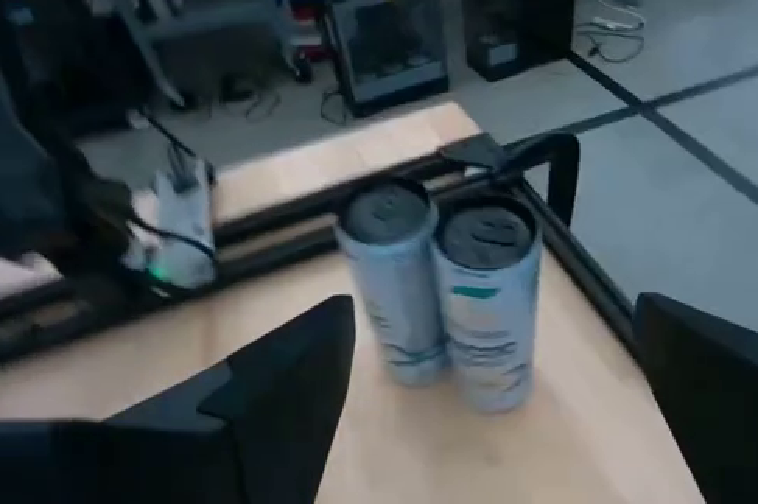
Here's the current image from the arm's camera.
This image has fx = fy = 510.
Operator: Tell me how far the end effector's fingertips are from the can at pixel (487,237). (in mm)
Robot: 148 millimetres
